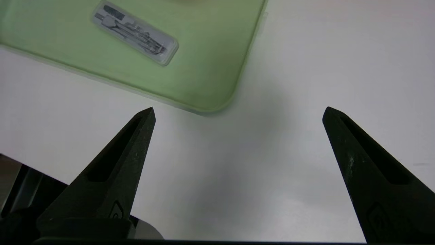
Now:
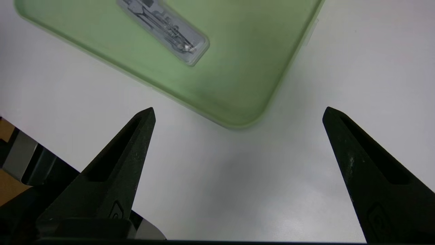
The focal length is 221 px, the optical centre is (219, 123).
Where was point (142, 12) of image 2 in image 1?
[115, 25]
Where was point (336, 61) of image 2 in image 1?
[286, 45]
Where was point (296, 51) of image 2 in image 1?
[252, 41]
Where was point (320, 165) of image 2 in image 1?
[288, 133]
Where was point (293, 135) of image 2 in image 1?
[261, 111]
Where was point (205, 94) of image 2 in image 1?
[180, 88]
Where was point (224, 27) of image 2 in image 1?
[189, 29]
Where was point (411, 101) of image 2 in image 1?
[350, 68]
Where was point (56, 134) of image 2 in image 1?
[41, 147]
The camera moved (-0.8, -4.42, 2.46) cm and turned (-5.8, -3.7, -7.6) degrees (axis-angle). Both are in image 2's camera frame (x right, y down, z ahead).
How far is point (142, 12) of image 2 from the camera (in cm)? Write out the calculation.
Same point in image 1: (115, 25)
Lens distortion: small
With the camera's turn undone = (115, 25) rotated by (5.8, 3.7, 7.6) degrees = (142, -13)
Shift in y = -13 - 12 = -25 px
Pixels from centre = -13 - 123 = -136 px
Depth = (focal length · move down - pixels from centre · move ahead) / shift = (221 · (-4.42) - (-136) · 2.46) / (-25) = (-976.82 - (-334.56)) / (-25) = -642.26 / (-25) = 25.7 cm
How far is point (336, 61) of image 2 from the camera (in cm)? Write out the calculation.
Same point in image 1: (286, 45)
Lens distortion: small
With the camera's turn undone = (286, 45) rotated by (5.8, 3.7, 7.6) degrees = (317, 28)
Shift in y = 28 - 61 = -33 px
Pixels from centre = 28 - 123 = -95 px
Depth = (focal length · move down - pixels from centre · move ahead) / shift = (221 · (-4.42) - (-95) · 2.46) / (-33) = (-976.82 - (-233.7)) / (-33) = -743.12 / (-33) = 22.5 cm
